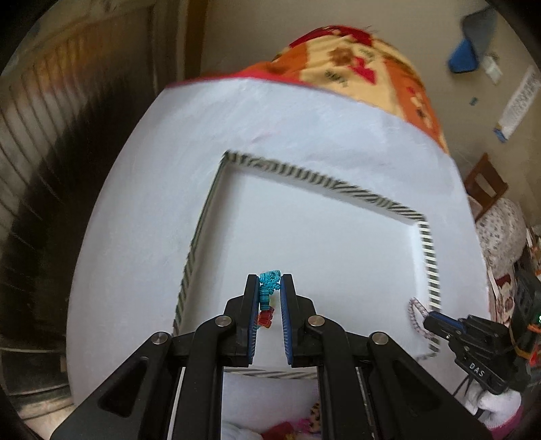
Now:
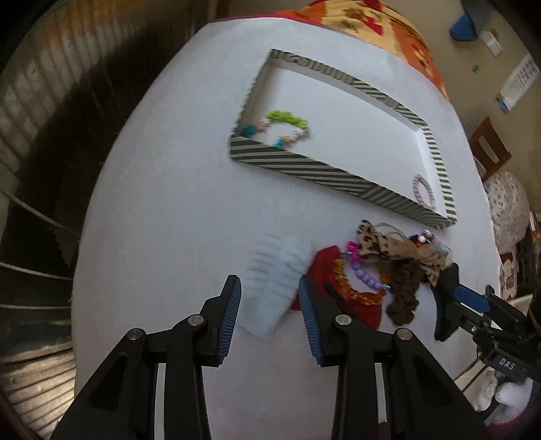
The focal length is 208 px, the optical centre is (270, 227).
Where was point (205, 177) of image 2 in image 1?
hidden
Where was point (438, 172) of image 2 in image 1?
[430, 287]
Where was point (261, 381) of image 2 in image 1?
out of view
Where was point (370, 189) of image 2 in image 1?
hidden
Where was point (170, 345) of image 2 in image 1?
on the gripper
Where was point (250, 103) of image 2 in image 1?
[191, 275]
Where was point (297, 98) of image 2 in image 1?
[257, 236]
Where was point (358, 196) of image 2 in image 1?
hidden
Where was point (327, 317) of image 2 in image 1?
on the gripper
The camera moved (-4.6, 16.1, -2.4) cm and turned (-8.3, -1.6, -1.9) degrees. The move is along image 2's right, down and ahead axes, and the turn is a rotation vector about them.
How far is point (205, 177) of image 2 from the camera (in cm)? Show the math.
In image 1: hidden, so can't triangulate
Estimated depth: about 18.9 cm
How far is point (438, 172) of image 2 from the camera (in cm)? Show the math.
In image 1: (430, 287)
Lens distortion: too large to triangulate
Estimated depth: about 26.5 cm
